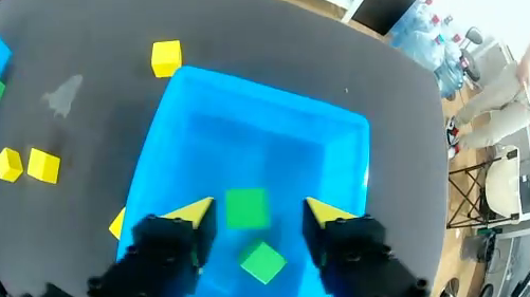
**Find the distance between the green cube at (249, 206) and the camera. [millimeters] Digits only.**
172

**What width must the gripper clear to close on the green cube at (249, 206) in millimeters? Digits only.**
34

